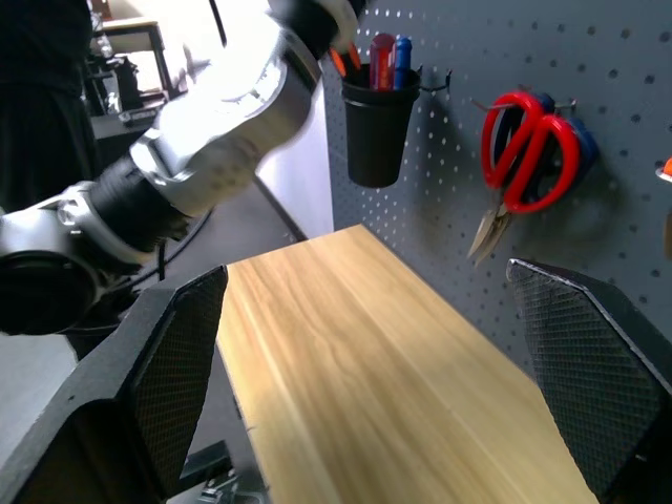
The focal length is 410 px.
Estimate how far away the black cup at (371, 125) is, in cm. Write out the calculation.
Actual size: about 6.4 cm
Opposite edges: (346, 122), (407, 131)
Size in pixels = sqrt((407 - 346)^2 + (131 - 122)^2) = 62 px
Distance from the camera = focal length * actual size / size in pixels = 410 * 6.4 / 62 = 42.3 cm
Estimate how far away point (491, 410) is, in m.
0.42
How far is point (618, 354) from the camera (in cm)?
6.6
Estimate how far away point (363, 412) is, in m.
0.43
